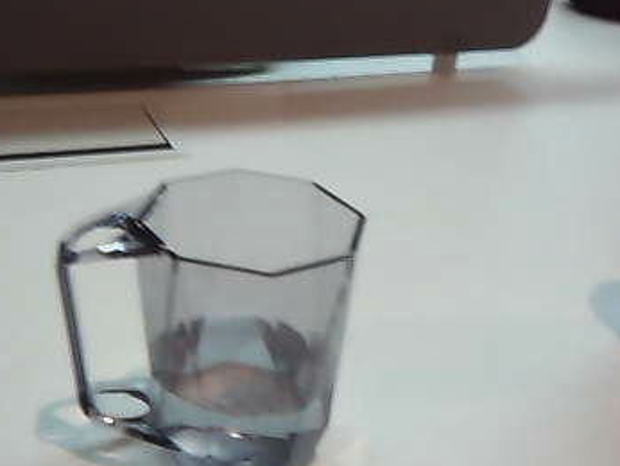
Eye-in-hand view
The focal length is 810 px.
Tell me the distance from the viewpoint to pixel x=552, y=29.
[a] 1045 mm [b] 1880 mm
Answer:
a
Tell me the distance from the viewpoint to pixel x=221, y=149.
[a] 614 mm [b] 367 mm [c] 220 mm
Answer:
a
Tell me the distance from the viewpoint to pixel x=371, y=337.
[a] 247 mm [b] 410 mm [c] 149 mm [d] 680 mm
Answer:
b
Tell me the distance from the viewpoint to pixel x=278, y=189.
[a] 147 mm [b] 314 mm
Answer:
b
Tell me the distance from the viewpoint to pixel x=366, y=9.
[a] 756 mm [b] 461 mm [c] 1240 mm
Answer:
a
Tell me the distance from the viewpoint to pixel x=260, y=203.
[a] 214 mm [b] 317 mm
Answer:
b
